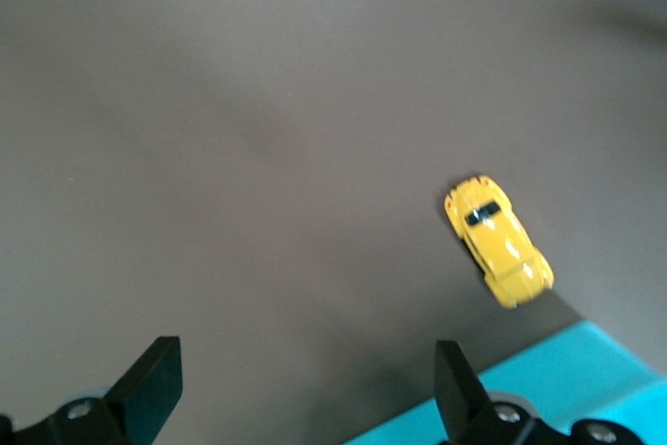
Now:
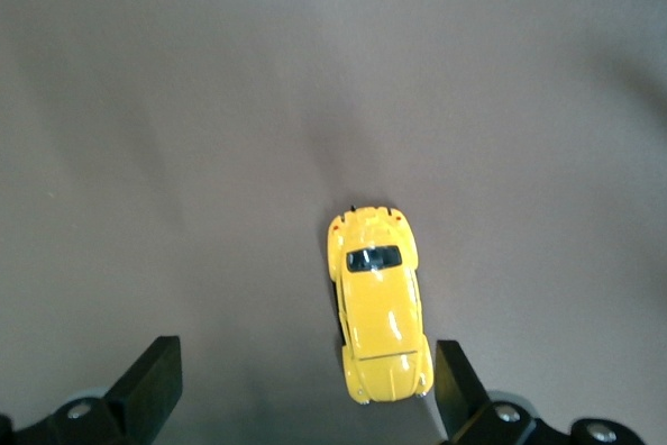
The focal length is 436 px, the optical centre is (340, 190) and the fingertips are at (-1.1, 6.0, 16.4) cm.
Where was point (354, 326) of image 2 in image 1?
[488, 259]
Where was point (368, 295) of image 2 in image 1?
[488, 237]
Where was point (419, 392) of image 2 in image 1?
[547, 287]
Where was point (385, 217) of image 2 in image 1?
[478, 185]
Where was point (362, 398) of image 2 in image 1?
[510, 304]
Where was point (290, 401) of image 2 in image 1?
[463, 326]
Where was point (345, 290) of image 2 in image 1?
[473, 240]
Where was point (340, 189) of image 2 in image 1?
[440, 177]
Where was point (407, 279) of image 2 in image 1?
[508, 217]
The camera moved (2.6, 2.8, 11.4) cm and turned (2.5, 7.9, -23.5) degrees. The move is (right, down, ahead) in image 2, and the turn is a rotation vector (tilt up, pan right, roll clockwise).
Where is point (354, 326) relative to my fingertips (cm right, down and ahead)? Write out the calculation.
Match in image 1: (488, 259)
Lens distortion: small
Corrected for the turn = (488, 259) rotated by (-2.5, -7.9, 23.5) degrees = (384, 316)
Disparity in x = 384 - 354 = 30 px
Pixels from centre = 384 - 340 = 44 px
Depth = (focal length * move right - pixels from centre * move ahead) / disparity = (436 * 2.6 - 44 * 11.4) / 30 = (1133.6 - 501.6) / 30 = 632 / 30 = 21.1 cm
Right of the camera = (x - centre x) * depth / focal length = (354 - 340) * 21.1 / 436 = 0.7 cm
Down from the camera = (y - centre y) * depth / focal length = (326 - 190) * 21.1 / 436 = 6.6 cm
From the fingertips = (right, down, depth) - fingertips = (0.7, 6.6, 21.1) - (-1.1, 6.0, 16.4) = (1.8, 0.6, 4.7) cm
Between the fingers? no
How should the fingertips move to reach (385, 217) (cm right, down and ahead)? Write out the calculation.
Match in image 1: (478, 185)
Lens distortion: small
Corrected for the turn = (478, 185) rotated by (-2.5, -7.9, 23.5) degrees = (403, 245)
Disparity in y = 245 - 217 = 28 px
Pixels from centre = 245 - 190 = 55 px
Depth = (focal length * move down - pixels from centre * move ahead) / disparity = (436 * 2.8 - 55 * 11.4) / 28 = (1220.8 - 627) / 28 = 593.8 / 28 = 21.2 cm
Right of the camera = (x - centre x) * depth / focal length = (385 - 340) * 21.2 / 436 = 2.2 cm
Down from the camera = (y - centre y) * depth / focal length = (217 - 190) * 21.2 / 436 = 1.3 cm
From the fingertips = (right, down, depth) - fingertips = (2.2, 1.3, 21.2) - (-1.1, 6.0, 16.4) = (3.3, -4.7, 4.8) cm
Between the fingers? no
